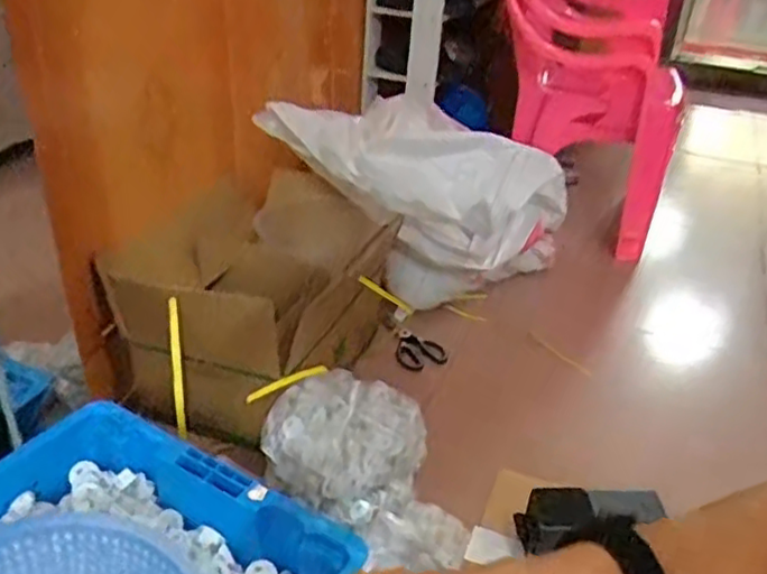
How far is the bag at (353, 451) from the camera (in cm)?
109.6
